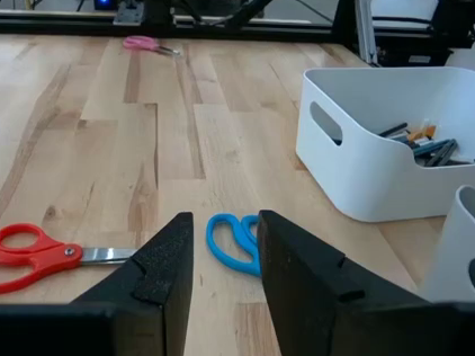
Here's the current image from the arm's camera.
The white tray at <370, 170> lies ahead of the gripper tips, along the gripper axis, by 15.0 cm.
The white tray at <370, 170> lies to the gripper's right.
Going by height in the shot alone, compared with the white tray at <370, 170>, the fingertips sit lower.
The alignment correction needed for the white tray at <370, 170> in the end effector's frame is 11.8 cm to the right and 4.0 cm down.
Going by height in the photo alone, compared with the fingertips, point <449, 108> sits higher.
